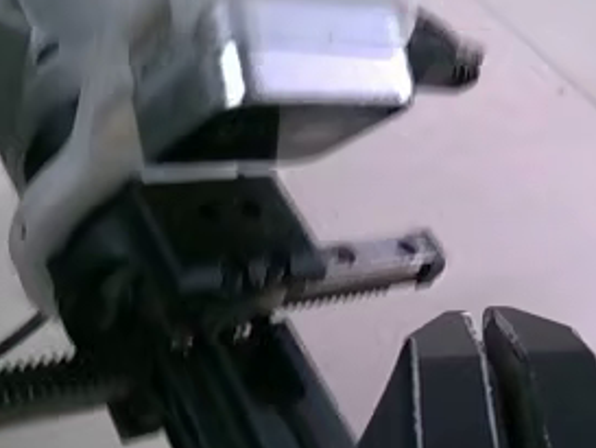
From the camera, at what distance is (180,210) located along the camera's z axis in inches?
6.43

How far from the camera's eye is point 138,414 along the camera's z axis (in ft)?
0.593

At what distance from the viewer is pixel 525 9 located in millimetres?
506

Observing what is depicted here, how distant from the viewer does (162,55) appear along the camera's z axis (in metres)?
0.145

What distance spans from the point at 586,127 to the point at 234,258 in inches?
11.31

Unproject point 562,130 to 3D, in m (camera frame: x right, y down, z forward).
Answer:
(0.126, -0.045, 0.402)

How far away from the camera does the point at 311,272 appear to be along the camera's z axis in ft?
0.551

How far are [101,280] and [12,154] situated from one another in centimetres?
6.1

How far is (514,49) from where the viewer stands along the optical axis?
467mm

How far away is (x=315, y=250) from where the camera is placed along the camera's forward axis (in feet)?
0.561

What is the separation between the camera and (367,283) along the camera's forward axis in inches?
7.07

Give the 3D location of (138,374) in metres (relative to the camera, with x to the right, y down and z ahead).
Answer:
(-0.031, 0.030, 0.173)

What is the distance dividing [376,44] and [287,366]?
0.216 ft

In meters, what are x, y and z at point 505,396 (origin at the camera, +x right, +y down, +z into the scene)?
(0.019, 0.016, 0.075)

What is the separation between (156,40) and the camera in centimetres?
14.8

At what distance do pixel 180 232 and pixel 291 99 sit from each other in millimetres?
42
